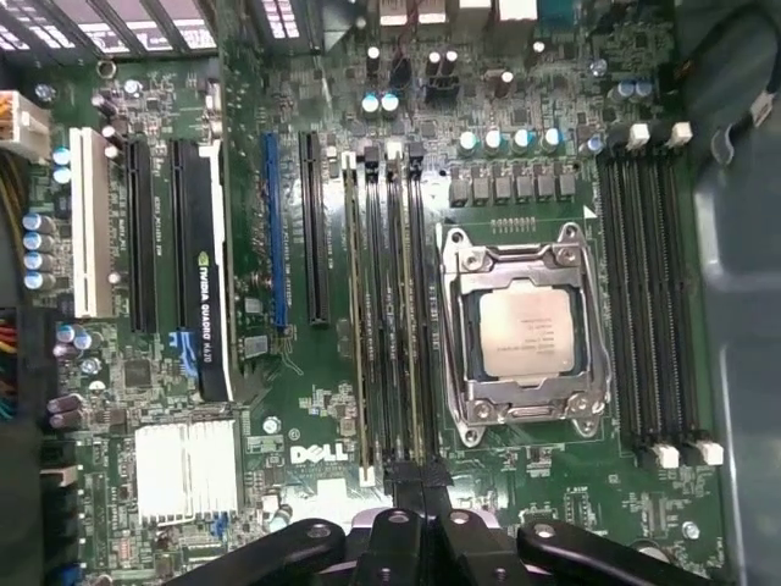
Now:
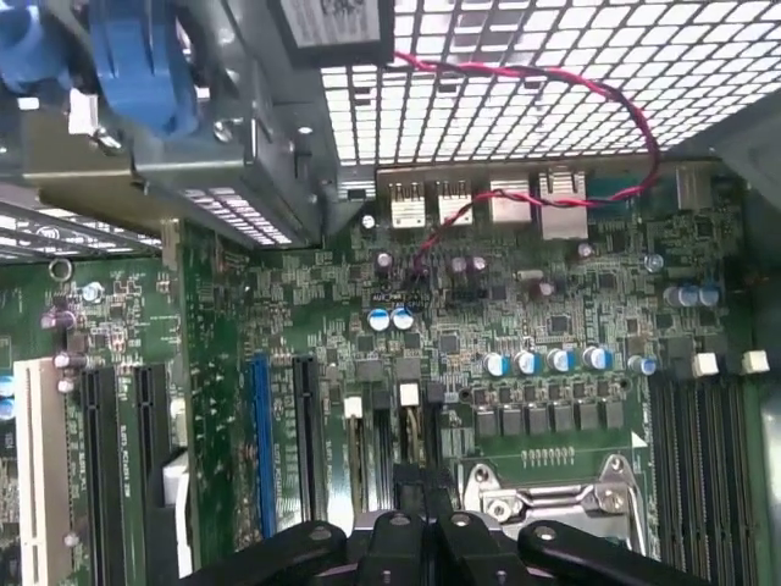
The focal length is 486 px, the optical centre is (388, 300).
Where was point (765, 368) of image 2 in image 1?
[689, 135]
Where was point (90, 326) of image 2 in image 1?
[130, 116]
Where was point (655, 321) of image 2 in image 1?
[601, 116]
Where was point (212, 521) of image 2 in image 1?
[238, 187]
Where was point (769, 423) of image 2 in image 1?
[699, 197]
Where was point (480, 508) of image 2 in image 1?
[456, 263]
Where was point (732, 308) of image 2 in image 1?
[666, 106]
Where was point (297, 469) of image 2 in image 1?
[302, 232]
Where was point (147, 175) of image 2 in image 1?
out of view
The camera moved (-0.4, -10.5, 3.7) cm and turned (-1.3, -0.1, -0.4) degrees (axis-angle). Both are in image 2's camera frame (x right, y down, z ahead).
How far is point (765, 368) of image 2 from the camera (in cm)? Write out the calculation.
Same point in image 1: (689, 135)
Lens distortion: small
Without the rotation = (689, 135) rotated by (1.3, 0.1, 0.4) degrees = (694, 125)
Disparity in y = 125 - 368 = -243 px
Pixels from centre = 125 - 300 = -175 px
Depth = (focal length × move down - pixels from centre × move ahead) / disparity = (486 × (-10.5) - (-175) × 3.7) / (-243) = (-5103 - (-647.5)) / (-243) = -4455.5 / (-243) = 18.3 cm
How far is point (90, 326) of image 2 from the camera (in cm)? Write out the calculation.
Same point in image 1: (130, 116)
Lens distortion: small
Without the rotation = (130, 116) rotated by (1.3, 0.1, 0.4) degrees = (130, 102)
Disparity in y = 102 - 326 = -224 px
Pixels from centre = 102 - 300 = -198 px
Depth = (focal length × move down - pixels from centre × move ahead) / disparity = (486 × (-10.5) - (-198) × 3.7) / (-224) = (-5103 - (-732.6)) / (-224) = -4370.4 / (-224) = 19.5 cm
